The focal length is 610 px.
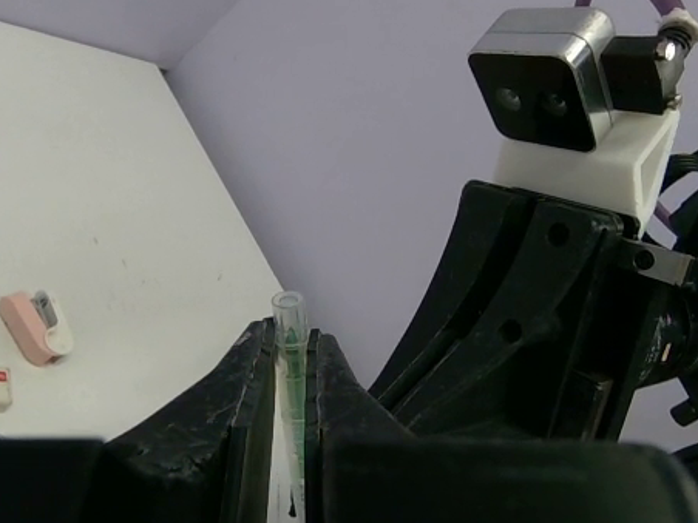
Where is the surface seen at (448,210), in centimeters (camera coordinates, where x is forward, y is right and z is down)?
(80.6, 12.9, -6.6)

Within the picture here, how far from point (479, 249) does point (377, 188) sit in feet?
2.121

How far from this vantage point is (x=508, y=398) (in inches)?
7.83

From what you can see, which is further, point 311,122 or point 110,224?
point 311,122

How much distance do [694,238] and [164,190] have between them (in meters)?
0.643

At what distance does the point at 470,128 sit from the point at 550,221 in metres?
0.624

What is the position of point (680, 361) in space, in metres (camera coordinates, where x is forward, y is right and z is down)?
(0.244, 0.130, 0.040)

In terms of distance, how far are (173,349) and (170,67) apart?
0.522 m

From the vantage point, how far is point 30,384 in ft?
1.535

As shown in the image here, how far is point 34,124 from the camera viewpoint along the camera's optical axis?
0.630m

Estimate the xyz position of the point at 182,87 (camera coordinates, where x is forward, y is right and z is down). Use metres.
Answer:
(0.949, -0.262, -0.275)

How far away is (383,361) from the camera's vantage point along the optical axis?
86.0 centimetres

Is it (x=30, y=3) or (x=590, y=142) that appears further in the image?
(x=30, y=3)

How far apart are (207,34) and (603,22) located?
0.840 meters

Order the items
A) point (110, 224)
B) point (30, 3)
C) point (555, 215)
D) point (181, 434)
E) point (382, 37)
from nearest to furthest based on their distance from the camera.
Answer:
point (181, 434)
point (555, 215)
point (110, 224)
point (30, 3)
point (382, 37)

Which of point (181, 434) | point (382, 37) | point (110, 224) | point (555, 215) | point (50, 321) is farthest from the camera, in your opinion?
point (382, 37)

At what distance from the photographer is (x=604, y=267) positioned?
187 mm

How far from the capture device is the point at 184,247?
2.392ft

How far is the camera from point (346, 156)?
85.4cm

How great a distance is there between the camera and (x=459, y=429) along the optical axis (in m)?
0.189

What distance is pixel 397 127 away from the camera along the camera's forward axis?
2.697 ft

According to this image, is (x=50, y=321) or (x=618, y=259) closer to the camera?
(x=618, y=259)

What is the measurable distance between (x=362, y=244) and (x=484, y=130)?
8.74 inches
